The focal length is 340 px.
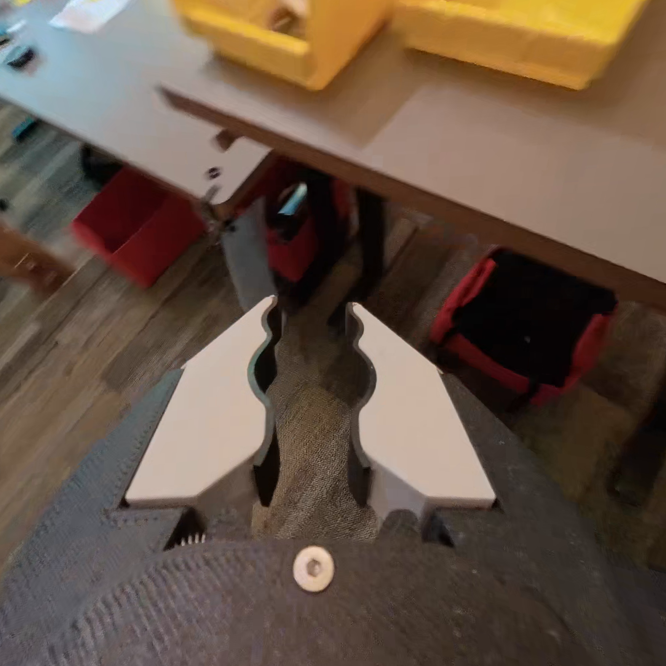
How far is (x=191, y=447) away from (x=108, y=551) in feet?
0.07

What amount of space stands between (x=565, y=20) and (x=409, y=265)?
41.28 inches

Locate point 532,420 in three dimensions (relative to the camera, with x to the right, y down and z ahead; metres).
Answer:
(0.660, 0.296, 1.156)

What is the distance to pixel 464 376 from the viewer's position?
1.23 metres

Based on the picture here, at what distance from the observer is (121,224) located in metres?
1.55

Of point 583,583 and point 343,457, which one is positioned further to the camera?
point 343,457

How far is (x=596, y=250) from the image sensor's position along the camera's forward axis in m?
0.28

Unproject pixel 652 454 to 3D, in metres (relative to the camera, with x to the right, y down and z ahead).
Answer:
(0.963, 0.373, 1.062)

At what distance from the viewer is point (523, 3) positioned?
1.267 feet

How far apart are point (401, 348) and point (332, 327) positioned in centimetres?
125.3

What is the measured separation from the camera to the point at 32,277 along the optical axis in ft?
4.86

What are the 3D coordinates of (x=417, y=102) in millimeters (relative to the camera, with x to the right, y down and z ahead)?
(86, -236, 359)

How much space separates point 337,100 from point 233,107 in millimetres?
122

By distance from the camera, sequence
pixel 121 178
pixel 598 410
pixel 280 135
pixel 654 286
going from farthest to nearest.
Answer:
pixel 121 178 → pixel 598 410 → pixel 280 135 → pixel 654 286

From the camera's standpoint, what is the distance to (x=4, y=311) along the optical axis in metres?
1.61

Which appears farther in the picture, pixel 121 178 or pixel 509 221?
pixel 121 178

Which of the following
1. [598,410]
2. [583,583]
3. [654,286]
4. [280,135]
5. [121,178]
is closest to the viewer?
[583,583]

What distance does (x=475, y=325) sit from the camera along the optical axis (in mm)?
1020

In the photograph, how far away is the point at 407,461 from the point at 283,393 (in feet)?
4.11

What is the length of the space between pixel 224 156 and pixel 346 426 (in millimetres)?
912

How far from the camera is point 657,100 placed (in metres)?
0.32

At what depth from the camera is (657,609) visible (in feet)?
1.29
